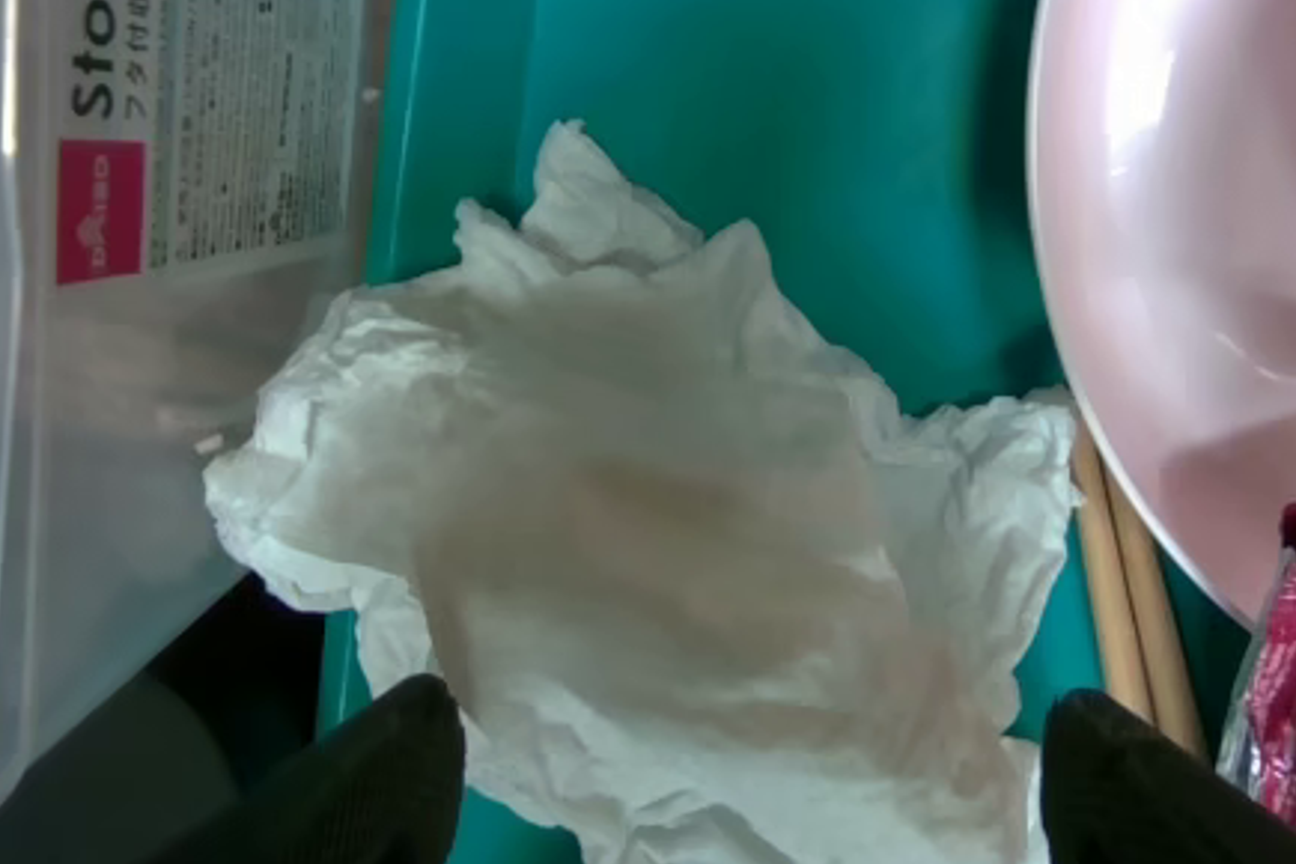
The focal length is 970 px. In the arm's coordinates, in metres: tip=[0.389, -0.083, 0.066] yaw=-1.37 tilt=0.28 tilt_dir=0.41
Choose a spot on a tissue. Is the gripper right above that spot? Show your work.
Tissue: pixel (710, 567)
Where the gripper would land: (757, 669)
Gap right in the image ~ -0.006 m
Gap up in the image ~ 0.008 m
Image right, in the arm's axes = (cos(yaw), sin(yaw)) = (cos(-1.37), sin(-1.37)) = (0.199, -0.980)
Image up, in the arm's axes = (-sin(yaw), cos(yaw)) = (0.980, 0.199)
Move = gap right * image right + gap up * image up = -0.006 * (0.199, -0.980) + 0.008 * (0.980, 0.199) = (0.007, 0.007) m
Target = tip + move = (0.389, -0.083) + (0.007, 0.007) = (0.396, -0.076) m
Length of the move = sqrt(0.007**2 + 0.007**2) = 0.010 m
Lined up (within 0.02 m)? 0.010 < 0.02, so yes
